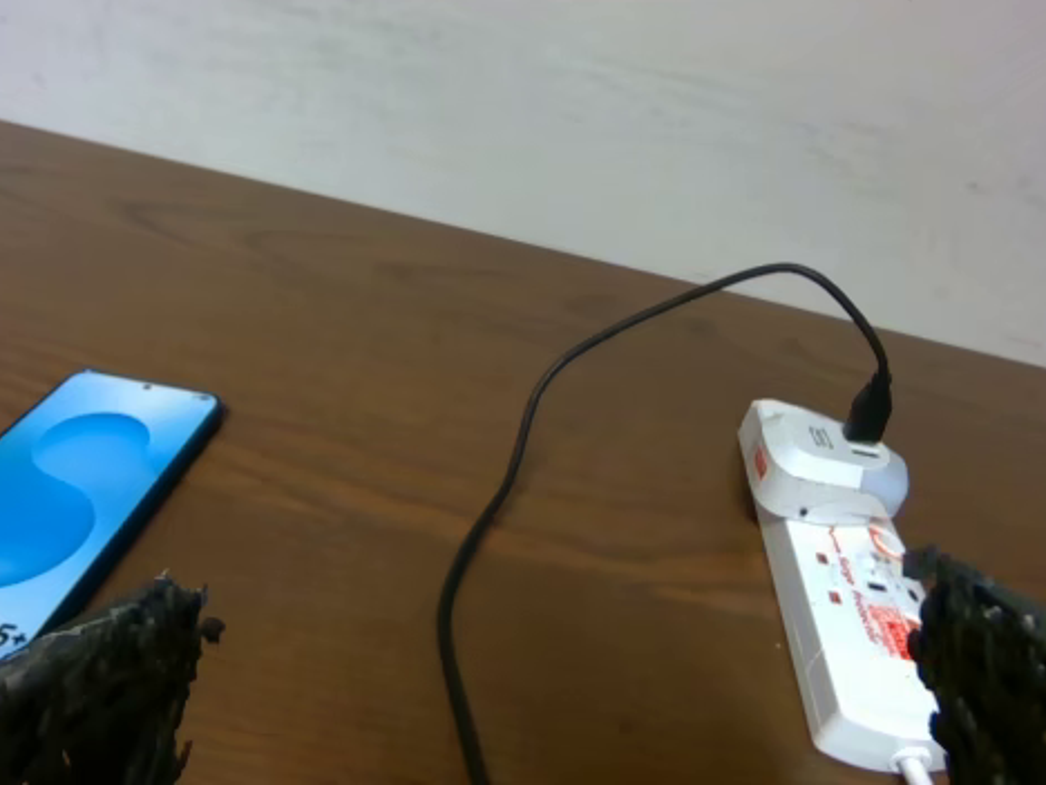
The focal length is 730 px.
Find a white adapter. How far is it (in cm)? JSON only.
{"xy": [828, 481], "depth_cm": 31.4}
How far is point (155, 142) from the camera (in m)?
0.583
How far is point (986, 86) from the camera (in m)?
0.503
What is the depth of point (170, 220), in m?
0.515
